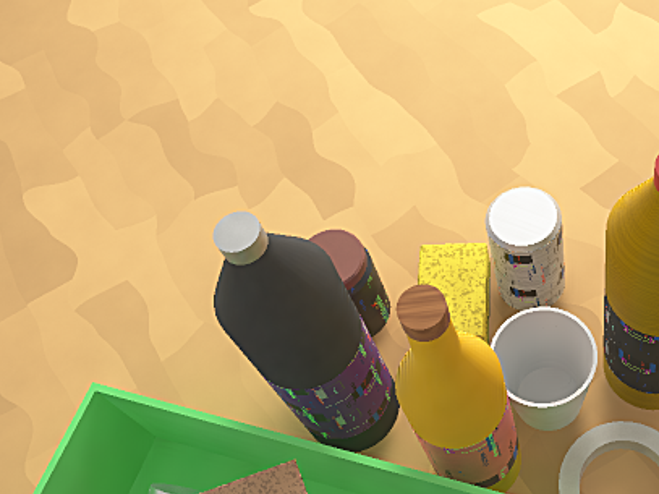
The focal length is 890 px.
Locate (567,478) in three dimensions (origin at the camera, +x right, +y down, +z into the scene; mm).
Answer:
(197, 193, 718)

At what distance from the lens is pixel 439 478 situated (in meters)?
0.65

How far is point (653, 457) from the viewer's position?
2.367 ft

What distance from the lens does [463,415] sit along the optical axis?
58.9 cm

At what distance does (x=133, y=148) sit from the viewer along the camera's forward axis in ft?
3.48

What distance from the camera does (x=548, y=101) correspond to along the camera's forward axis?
95.0 cm

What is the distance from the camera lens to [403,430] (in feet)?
2.64

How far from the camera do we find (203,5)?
3.796 feet

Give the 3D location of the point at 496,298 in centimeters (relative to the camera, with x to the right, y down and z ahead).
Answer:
(16.1, 5.0, 84.5)

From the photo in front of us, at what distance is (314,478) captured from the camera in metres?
0.79
